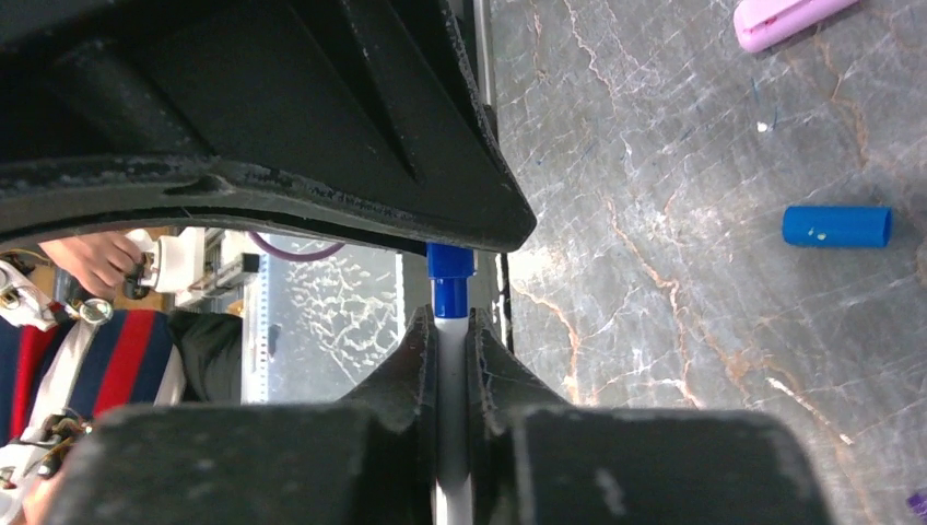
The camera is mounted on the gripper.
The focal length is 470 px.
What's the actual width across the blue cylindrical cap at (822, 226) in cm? 1.5 centimetres
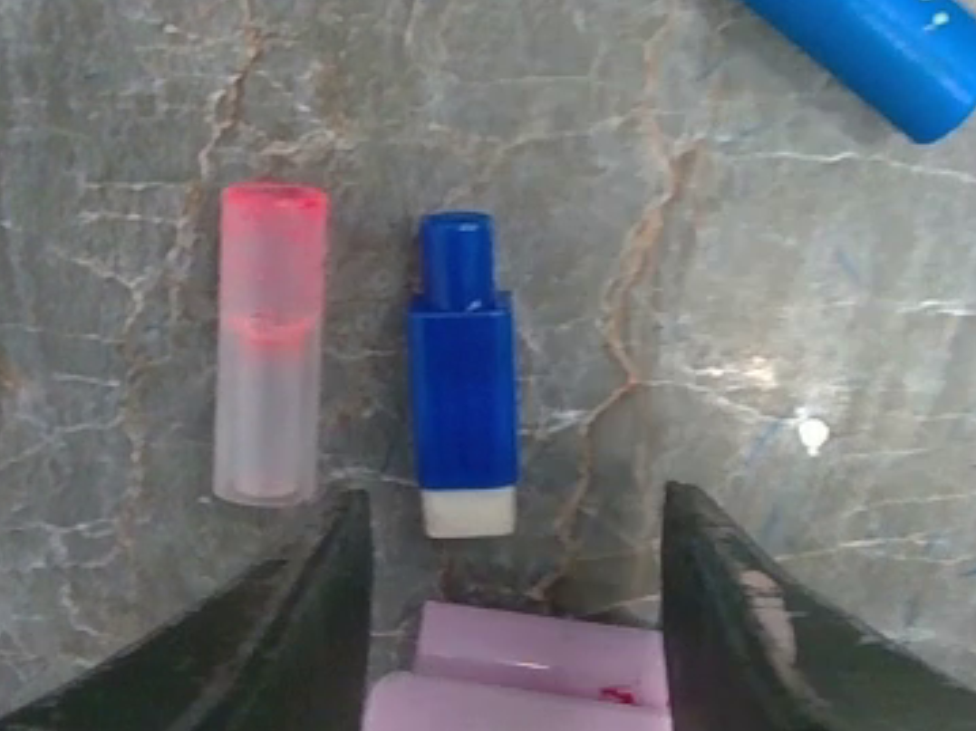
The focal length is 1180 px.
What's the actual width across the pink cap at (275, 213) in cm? 1.2 centimetres
